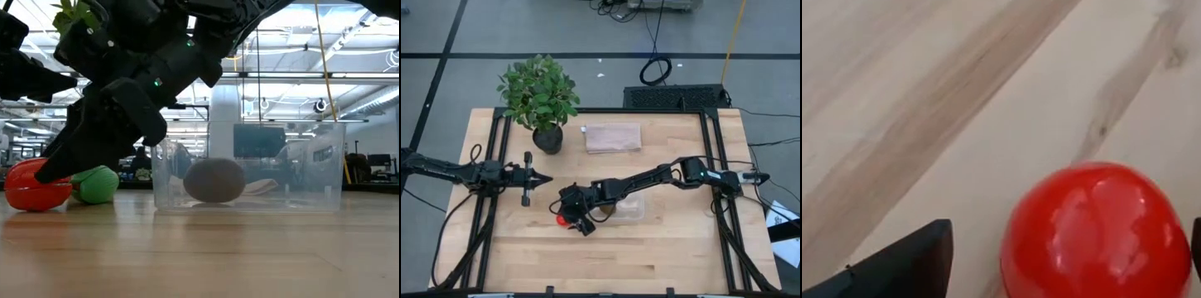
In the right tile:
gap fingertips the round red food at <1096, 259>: 1.6 cm
